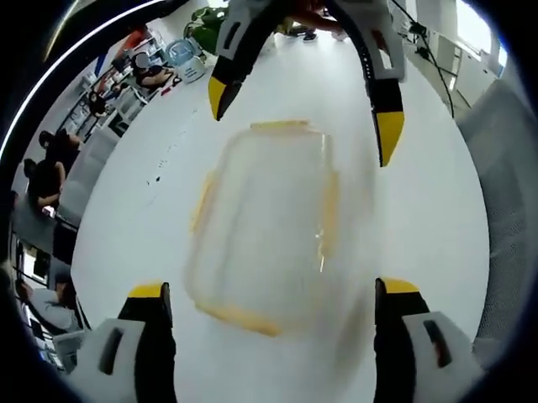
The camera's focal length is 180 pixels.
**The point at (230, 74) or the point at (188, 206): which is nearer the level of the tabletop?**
the point at (188, 206)

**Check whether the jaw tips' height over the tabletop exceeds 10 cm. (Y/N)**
N

